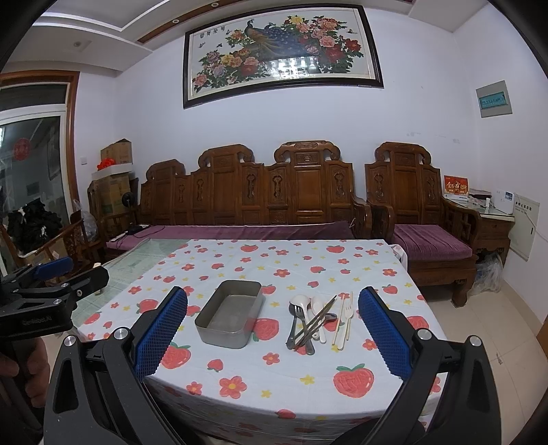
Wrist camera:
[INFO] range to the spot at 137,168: 1.99 meters
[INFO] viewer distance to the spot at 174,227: 1.80 meters
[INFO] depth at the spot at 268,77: 1.44 meters
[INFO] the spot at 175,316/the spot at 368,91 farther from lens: the spot at 368,91
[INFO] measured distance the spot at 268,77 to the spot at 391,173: 1.29 meters
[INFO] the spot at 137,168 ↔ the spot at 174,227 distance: 0.97 meters
